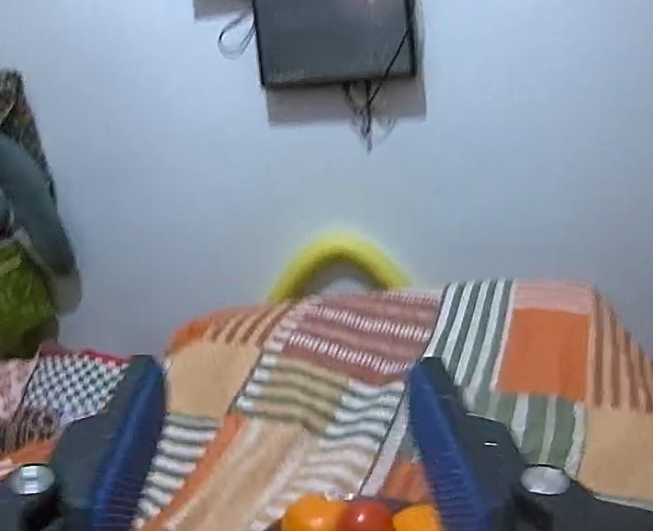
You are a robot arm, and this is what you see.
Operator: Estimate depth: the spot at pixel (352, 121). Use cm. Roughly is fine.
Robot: Roughly 143 cm
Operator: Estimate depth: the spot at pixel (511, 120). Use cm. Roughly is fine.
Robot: Roughly 134 cm
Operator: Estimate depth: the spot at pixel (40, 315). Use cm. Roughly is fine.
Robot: Roughly 172 cm
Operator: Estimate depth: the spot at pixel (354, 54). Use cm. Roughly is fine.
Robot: Roughly 130 cm
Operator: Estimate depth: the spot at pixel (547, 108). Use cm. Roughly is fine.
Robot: Roughly 132 cm
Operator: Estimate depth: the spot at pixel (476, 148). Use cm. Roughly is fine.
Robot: Roughly 139 cm
